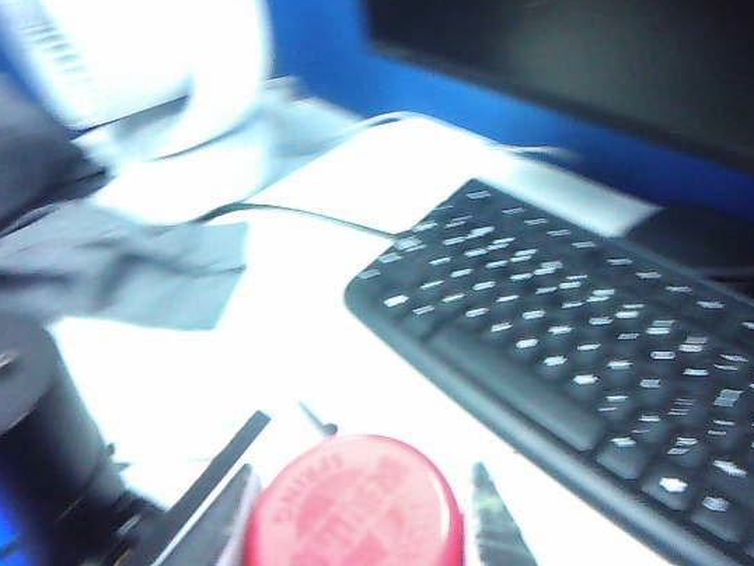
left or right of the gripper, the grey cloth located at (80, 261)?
left
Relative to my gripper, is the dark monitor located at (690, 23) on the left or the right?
right
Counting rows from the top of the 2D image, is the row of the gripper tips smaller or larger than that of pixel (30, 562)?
smaller
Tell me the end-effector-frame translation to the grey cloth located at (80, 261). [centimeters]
left 22.4, down 16.2 and forward 28.7
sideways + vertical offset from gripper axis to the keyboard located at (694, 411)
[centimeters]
right 14.4 and down 16.7
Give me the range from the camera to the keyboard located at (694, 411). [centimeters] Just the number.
32.4
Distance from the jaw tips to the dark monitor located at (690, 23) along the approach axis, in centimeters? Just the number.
22.5
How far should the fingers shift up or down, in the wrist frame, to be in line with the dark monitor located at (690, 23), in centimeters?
up 1.2
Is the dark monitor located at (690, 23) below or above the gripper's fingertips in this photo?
above
